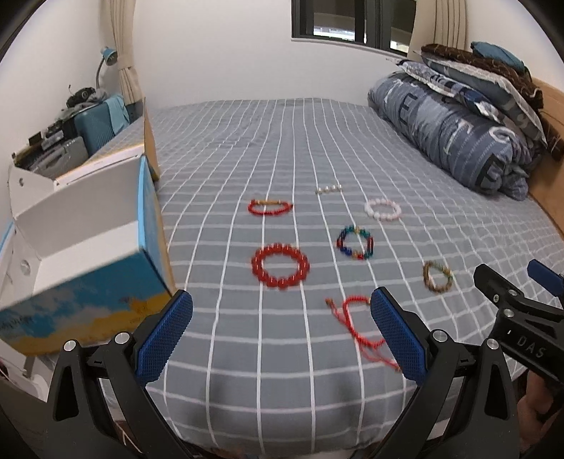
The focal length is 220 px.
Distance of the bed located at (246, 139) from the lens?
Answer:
It's roughly 0.723 meters from the lens.
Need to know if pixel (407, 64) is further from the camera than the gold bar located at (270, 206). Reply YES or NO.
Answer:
YES
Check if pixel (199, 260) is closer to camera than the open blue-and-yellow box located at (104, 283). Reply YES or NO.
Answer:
NO
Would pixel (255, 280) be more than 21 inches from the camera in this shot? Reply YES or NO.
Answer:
NO
